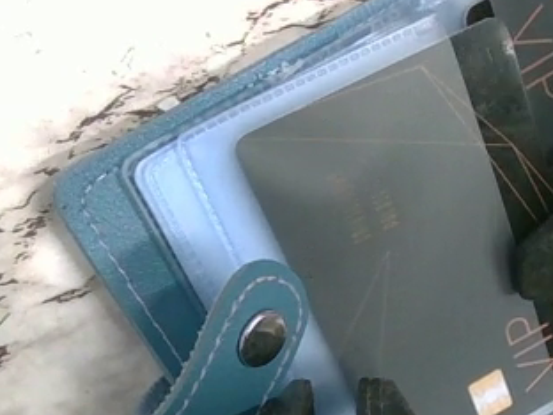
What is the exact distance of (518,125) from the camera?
0.155m

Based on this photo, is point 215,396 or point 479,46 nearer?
point 215,396

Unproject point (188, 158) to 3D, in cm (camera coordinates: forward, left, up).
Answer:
(13.4, 1.4, 0.8)

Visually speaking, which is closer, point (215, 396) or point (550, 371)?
point (215, 396)

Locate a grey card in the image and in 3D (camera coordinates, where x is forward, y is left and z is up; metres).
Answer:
[396, 236], at (0.148, -0.023, -0.006)

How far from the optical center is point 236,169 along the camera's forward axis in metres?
0.137

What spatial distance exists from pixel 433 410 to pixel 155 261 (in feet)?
0.221

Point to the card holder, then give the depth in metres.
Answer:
(130,219), 0.133 metres

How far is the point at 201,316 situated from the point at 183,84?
1.61 inches

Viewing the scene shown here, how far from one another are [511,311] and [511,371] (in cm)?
1.4

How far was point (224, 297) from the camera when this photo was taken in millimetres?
123

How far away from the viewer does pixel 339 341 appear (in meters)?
0.148

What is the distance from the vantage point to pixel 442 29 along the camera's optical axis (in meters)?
0.149

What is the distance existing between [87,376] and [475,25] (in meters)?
0.098

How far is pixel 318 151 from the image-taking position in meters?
0.142

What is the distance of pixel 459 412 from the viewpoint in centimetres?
16.0

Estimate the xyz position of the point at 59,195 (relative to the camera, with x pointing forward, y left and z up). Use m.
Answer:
(0.130, 0.035, 0.001)

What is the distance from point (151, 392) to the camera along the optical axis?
0.140 m
